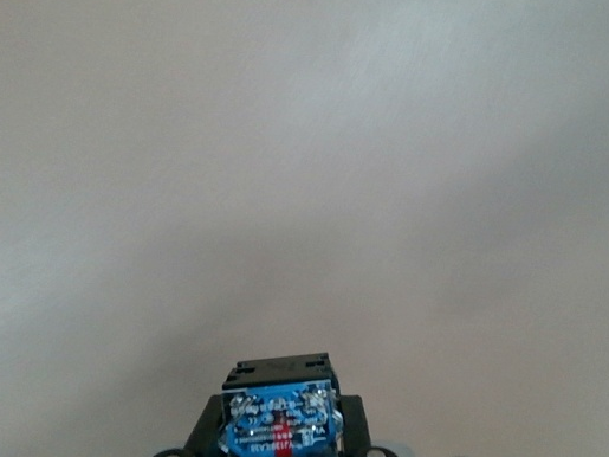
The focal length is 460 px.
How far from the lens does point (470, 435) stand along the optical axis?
34.7 cm

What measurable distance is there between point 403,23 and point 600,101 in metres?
0.149

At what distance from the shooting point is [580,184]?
1.064ft

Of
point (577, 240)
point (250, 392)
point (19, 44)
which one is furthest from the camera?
point (577, 240)

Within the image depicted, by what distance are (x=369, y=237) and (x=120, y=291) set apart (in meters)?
0.181

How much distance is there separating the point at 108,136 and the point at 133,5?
0.279 ft

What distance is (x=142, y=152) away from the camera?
314mm

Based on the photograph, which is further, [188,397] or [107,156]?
[188,397]

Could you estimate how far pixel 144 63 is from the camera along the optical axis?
30.7 cm

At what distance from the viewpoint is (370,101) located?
313mm

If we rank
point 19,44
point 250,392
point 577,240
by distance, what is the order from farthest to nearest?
1. point 577,240
2. point 19,44
3. point 250,392

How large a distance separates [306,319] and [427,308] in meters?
0.089

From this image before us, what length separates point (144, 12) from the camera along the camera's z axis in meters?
0.302

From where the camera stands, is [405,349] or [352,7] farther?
[405,349]

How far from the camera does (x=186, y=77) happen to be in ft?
1.012

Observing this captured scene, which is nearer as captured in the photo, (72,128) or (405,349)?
(72,128)

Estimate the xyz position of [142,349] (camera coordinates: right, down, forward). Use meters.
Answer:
(-0.118, 0.089, 0.331)

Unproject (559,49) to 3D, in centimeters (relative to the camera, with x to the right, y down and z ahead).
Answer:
(17.4, -12.2, 31.2)

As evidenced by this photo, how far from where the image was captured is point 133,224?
0.320 meters

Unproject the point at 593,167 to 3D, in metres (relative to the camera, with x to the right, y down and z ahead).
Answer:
(0.207, -0.043, 0.323)

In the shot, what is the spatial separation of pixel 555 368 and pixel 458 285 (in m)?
0.105

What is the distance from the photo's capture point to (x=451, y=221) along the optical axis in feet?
1.067

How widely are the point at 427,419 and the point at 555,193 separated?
0.194 meters
